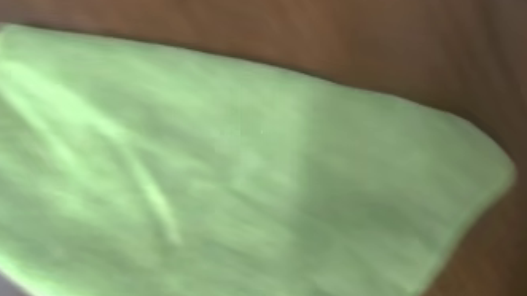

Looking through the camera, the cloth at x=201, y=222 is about 12.3 inches away.
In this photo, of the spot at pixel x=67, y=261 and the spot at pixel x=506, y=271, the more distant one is the spot at pixel x=506, y=271.
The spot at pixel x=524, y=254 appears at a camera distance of 14.6 inches.
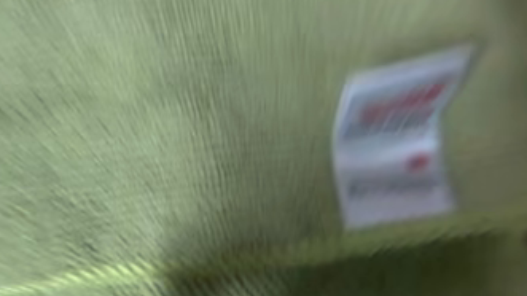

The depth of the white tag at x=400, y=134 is 5.1 inches.
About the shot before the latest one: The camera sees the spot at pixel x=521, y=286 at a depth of 14.6 inches.
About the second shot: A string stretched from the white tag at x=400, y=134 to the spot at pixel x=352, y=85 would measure 0.7 inches.
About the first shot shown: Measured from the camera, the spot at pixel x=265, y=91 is 12.6 inches away.
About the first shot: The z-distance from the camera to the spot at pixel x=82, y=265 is 11.5 inches.
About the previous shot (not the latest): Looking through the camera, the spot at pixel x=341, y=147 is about 13.2 inches away.
